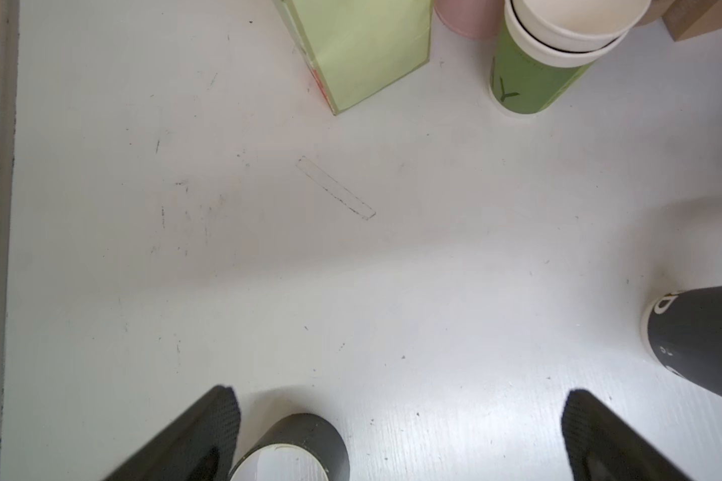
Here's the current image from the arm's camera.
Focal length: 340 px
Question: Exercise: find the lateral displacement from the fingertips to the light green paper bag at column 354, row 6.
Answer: Left by 29mm

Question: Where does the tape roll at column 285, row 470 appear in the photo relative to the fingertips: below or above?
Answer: Below

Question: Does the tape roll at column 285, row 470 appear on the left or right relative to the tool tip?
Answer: Left

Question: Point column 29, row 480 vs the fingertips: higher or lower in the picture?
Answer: Lower

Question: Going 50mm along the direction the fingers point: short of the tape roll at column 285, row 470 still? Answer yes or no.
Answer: Yes

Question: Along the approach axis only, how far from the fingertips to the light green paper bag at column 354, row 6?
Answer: Approx. 203mm

